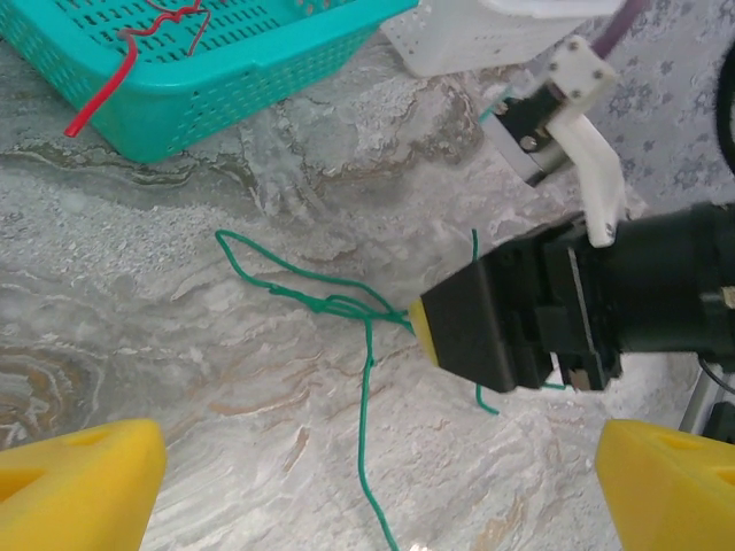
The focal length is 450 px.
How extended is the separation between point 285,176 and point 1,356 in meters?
0.182

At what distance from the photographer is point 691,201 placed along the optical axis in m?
0.532

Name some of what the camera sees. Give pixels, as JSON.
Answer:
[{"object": "red cable", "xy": [108, 92]}, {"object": "green cable", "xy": [364, 404]}]

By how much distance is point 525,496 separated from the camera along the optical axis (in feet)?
0.912

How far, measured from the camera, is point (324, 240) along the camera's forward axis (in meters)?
0.296

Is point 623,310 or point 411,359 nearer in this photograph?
point 623,310

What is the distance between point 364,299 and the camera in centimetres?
29.0

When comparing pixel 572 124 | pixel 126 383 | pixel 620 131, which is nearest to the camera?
pixel 572 124

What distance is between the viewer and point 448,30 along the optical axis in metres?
0.346

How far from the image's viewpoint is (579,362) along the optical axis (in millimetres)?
174

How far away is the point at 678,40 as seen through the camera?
472 mm

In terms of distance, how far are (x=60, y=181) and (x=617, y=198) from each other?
0.898ft

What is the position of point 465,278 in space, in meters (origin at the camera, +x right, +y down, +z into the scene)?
(0.038, 0.001, 0.187)

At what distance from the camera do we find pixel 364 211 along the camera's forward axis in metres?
0.321

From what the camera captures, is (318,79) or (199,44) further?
(318,79)

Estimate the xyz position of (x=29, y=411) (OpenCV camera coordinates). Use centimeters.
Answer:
(-14.9, 5.9, 19.3)

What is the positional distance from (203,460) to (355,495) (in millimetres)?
80

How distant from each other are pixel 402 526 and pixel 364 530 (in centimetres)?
2.2
